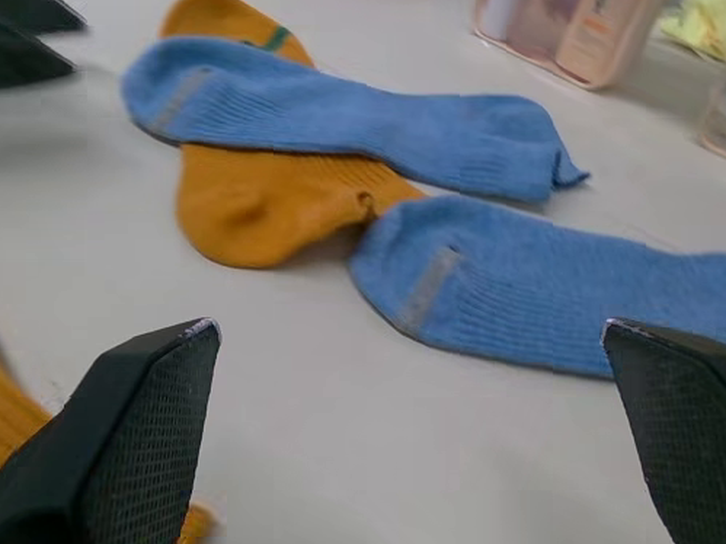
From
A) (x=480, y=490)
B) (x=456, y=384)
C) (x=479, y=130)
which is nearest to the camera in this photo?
(x=480, y=490)

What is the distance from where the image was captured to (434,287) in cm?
19.5

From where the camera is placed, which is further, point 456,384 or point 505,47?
point 505,47

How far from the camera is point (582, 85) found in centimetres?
37.5

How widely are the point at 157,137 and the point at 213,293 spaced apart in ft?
0.322

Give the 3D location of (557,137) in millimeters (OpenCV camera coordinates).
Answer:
(101, -69, 293)

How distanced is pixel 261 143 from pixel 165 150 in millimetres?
41

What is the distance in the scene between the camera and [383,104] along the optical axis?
0.288 metres

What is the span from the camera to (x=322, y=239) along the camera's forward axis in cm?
21.9

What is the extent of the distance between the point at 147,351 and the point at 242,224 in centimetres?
13.5

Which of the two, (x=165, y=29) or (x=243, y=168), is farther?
(x=165, y=29)

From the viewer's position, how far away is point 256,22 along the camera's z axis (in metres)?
0.329

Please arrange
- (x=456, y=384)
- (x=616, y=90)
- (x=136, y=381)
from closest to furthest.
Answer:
(x=136, y=381) < (x=456, y=384) < (x=616, y=90)

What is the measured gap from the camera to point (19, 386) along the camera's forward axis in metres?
0.154

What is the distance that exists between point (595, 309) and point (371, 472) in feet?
0.342

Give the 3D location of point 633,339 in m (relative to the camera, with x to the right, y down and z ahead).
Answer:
(0.044, 0.011, 0.092)

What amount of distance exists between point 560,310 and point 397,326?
0.059 m

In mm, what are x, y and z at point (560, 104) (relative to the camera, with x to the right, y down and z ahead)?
(123, -104, 353)

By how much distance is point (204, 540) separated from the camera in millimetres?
133

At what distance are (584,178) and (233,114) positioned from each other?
171 millimetres

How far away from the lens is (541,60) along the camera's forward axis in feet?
1.284

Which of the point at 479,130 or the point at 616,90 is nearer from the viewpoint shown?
the point at 479,130

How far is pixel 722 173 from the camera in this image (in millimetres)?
323
